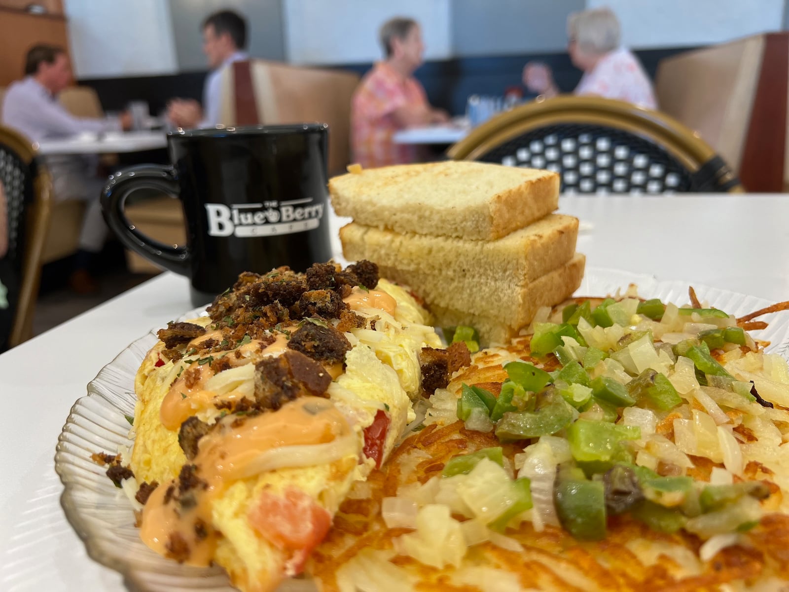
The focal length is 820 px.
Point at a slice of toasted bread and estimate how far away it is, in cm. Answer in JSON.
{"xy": [468, 264], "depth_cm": 35.3}
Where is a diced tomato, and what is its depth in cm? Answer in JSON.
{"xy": [290, 520], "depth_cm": 21.7}
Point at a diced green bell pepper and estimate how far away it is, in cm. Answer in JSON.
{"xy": [536, 419], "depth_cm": 25.7}
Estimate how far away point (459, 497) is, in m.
0.23
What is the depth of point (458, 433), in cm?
26.5
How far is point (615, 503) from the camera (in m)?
0.23
